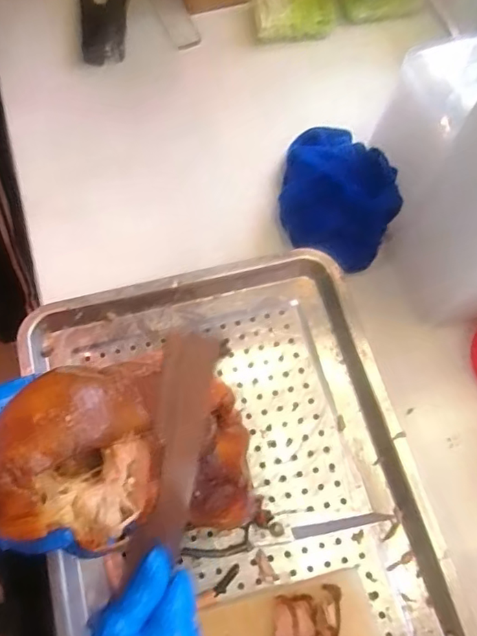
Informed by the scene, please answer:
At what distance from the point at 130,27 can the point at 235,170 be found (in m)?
0.245

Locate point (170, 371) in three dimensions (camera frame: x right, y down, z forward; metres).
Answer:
(-0.042, 0.032, 0.314)

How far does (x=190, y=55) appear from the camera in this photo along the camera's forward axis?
72.5cm

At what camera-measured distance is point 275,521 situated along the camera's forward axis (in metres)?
0.481

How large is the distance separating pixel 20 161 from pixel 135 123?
0.164 metres

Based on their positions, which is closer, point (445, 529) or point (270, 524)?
point (270, 524)

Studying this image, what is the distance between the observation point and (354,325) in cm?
56.2

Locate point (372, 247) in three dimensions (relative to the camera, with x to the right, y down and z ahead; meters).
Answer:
(0.140, -0.075, 0.601)

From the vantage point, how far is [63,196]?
70.2 cm

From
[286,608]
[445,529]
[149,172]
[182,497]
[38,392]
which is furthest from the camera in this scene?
[149,172]

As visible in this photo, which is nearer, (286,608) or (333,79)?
(286,608)

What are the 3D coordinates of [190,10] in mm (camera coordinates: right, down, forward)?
(-70, -427, 751)

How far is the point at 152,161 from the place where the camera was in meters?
0.721

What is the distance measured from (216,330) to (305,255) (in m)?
0.123

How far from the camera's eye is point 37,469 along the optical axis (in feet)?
0.905

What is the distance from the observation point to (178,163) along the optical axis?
723mm

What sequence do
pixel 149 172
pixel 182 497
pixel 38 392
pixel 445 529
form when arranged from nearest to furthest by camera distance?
pixel 38 392
pixel 182 497
pixel 445 529
pixel 149 172

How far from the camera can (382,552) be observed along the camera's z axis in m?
0.489

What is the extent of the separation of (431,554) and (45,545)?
0.337 metres

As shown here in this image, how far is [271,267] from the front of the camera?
0.570 m

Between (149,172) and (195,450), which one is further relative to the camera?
(149,172)

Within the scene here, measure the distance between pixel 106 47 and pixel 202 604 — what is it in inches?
26.41

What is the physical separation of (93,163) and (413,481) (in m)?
0.547
